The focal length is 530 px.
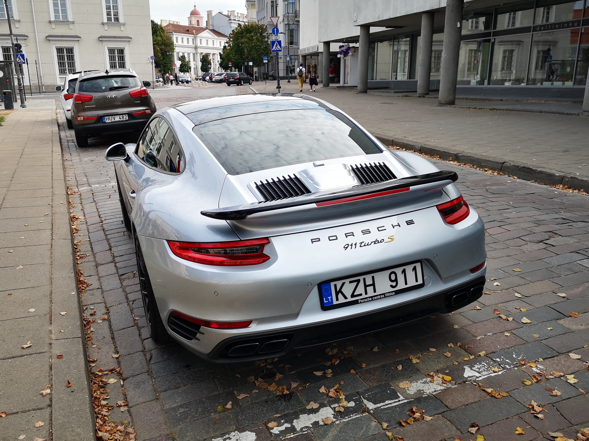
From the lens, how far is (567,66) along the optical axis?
20.4 metres

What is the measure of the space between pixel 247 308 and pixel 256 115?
1676 mm

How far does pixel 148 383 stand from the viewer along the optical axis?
9.96ft

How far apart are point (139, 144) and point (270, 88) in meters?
42.3

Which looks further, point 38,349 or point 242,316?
point 38,349

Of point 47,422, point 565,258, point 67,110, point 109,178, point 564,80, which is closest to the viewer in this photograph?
point 47,422

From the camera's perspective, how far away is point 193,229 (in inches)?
106

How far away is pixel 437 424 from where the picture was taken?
2.59 meters

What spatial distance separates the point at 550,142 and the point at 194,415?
970 cm

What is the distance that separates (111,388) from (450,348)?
80.1 inches

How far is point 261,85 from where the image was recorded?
56183 millimetres

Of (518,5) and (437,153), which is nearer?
(437,153)

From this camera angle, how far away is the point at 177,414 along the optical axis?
108 inches

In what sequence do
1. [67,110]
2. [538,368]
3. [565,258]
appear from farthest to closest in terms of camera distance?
[67,110] → [565,258] → [538,368]

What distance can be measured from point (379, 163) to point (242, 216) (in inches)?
46.0

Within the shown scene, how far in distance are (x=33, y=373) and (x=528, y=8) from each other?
2407 cm

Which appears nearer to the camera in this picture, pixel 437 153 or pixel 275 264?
pixel 275 264

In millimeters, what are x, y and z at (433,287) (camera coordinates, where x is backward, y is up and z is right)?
(-2891, -362, 746)

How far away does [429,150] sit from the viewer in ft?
33.6

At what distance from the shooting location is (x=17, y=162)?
979cm

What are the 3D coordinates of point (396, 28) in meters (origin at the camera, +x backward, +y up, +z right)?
(-33.38, 11.80, 6.25)

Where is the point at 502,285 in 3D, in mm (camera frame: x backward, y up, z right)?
(-4203, -511, 1619)

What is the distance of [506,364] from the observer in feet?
10.1
